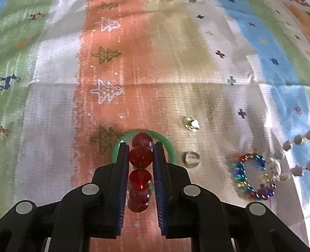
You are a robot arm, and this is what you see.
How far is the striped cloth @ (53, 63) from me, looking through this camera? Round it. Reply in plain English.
Roughly 0.27 metres.
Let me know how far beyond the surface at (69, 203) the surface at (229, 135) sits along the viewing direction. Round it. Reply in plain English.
0.21 metres behind.
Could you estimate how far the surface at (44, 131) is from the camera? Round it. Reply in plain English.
Maybe 0.23 metres.
